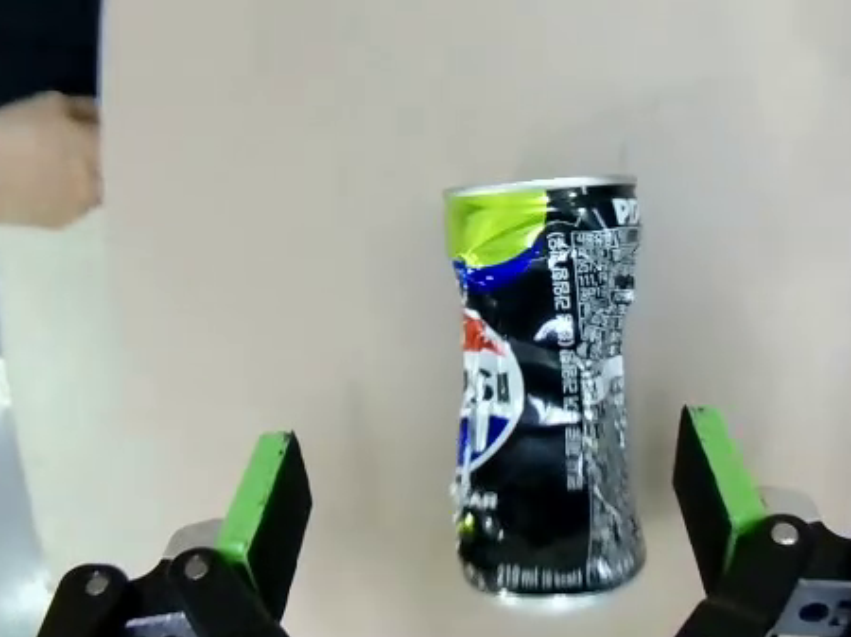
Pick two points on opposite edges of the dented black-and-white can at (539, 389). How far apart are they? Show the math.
Actual size ≈ 3.9 cm
Opposite edges: (461, 391), (624, 387)
Size in the image = √((624 - 461)² + (391 - 387)²) = 163 px
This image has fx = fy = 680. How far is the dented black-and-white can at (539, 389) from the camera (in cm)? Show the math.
Depth = focal length × actual size / size in the image = 680 × 3.9 / 163 = 16.3 cm
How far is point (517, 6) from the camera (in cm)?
19.2
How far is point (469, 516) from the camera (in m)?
0.158
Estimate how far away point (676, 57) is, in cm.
18.0
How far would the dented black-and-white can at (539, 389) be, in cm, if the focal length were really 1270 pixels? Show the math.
Depth = focal length × actual size / size in the image = 1270 × 3.9 / 163 = 30.4 cm
